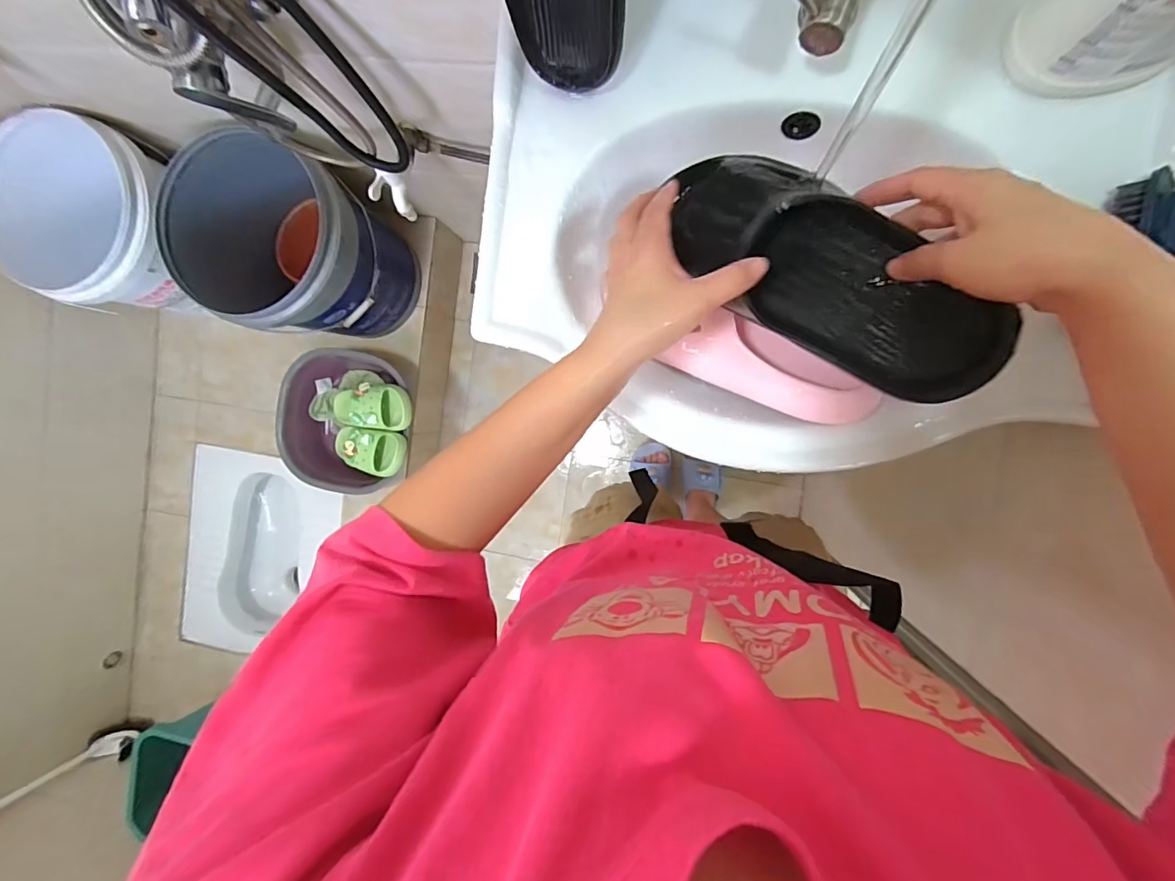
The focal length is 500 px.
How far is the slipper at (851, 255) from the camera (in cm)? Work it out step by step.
Edges: (674, 176), (1006, 365)
Actual span parallel to the image plane ≈ 24.5 cm
Apparent span = √((1006 - 674)² + (365 - 176)²) = 382 px
Distance from the camera = focal length × actual span / apparent span = 500 × 24.5 / 382 = 32.1 cm
